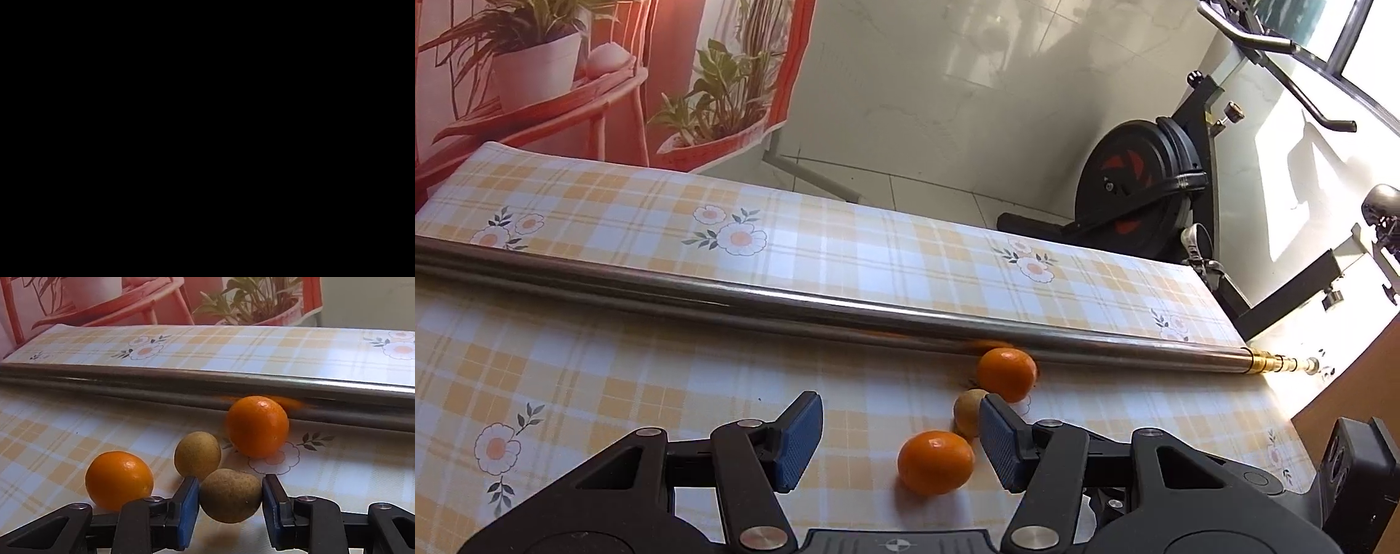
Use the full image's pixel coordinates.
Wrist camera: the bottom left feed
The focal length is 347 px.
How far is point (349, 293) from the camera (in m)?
1.19
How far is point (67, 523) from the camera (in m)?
0.08
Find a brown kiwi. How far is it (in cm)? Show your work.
Location: (229, 500)
Edges: (231, 469), (231, 523)
Size in pixels = 523 − 469 = 54 px
True size ≈ 2.2 cm
Distance = focal length × true size / size in pixels = 347 × 2.2 / 54 = 14.1 cm
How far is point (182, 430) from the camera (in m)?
0.24
